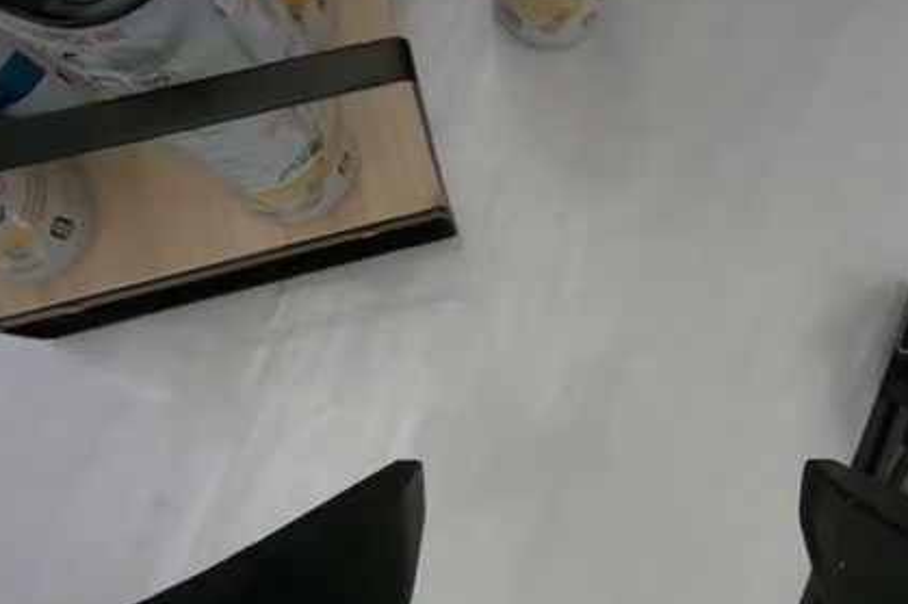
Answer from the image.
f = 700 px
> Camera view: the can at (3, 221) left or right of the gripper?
Left
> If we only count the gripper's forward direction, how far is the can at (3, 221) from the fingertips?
Approximately 0.152 metres
